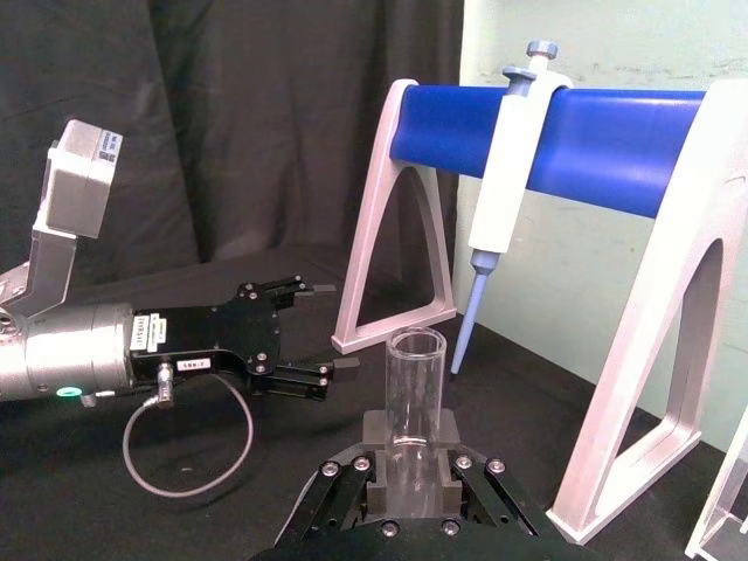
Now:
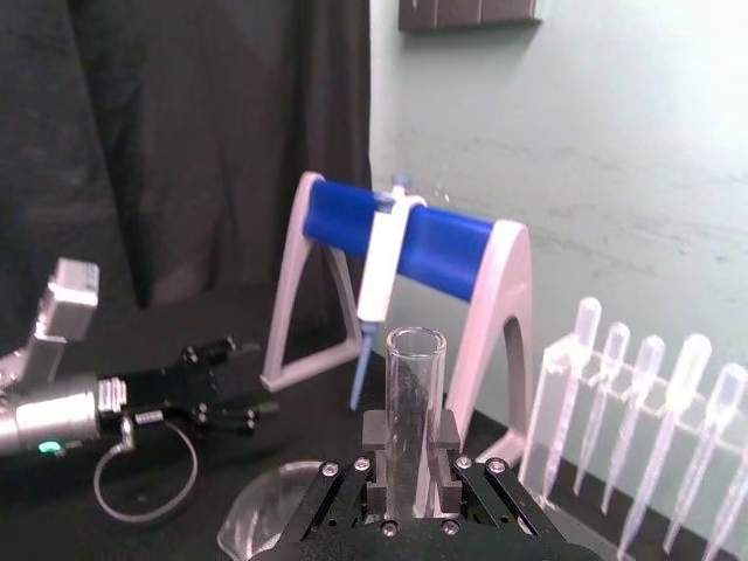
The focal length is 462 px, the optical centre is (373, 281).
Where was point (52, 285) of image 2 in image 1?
[51, 152]
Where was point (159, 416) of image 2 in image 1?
[206, 365]
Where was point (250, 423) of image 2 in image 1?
[322, 381]
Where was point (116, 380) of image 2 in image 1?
[155, 316]
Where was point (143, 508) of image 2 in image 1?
[186, 482]
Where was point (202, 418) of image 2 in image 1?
[260, 370]
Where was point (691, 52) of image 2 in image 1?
out of view
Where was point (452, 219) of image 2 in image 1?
[623, 97]
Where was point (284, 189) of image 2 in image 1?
[360, 135]
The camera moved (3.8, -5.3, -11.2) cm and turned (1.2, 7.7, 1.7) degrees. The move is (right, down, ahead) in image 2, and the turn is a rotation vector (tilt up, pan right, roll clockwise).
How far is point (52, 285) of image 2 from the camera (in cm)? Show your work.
Match in image 1: (51, 152)
Lens distortion: small
Without the rotation = (51, 152) rotated by (-1.2, -7.7, -1.7) degrees = (-53, 160)
Shift in y = 160 - 285 = -125 px
Pixels from centre = 160 - 281 = -121 px
Depth = (focal length · move down - pixels from centre · move ahead) / shift = (462 · (-5.3) - (-121) · (-11.2)) / (-125) = (-2448.6 - 1355.2) / (-125) = -3803.8 / (-125) = 30.4 cm
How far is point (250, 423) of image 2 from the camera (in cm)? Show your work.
Match in image 1: (322, 381)
Lens distortion: small
Without the rotation = (322, 381) rotated by (-1.2, -7.7, -1.7) degrees = (261, 396)
Shift in y = 396 - 423 = -27 px
Pixels from centre = 396 - 281 = 115 px
Depth = (focal length · move down - pixels from centre · move ahead) / shift = (462 · (-5.3) - 115 · (-11.2)) / (-27) = (-2448.6 - (-1288)) / (-27) = -1160.6 / (-27) = 43.0 cm
